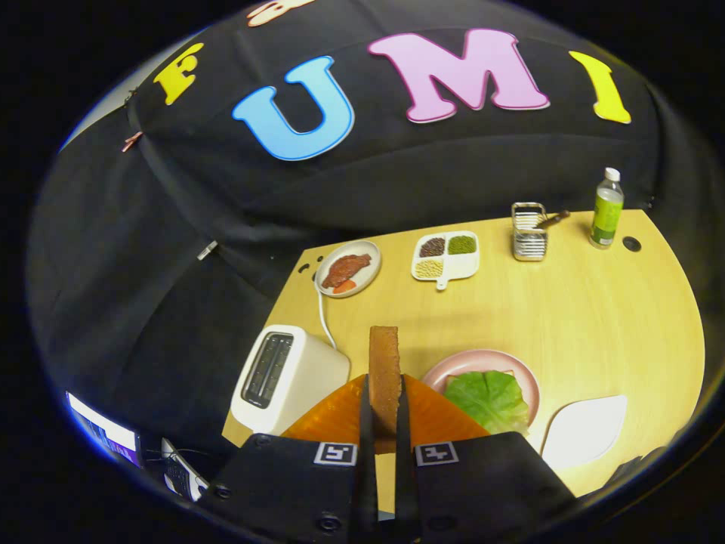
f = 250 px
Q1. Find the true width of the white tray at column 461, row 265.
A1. 16.4 cm

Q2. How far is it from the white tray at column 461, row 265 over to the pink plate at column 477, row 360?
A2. 25.3 cm

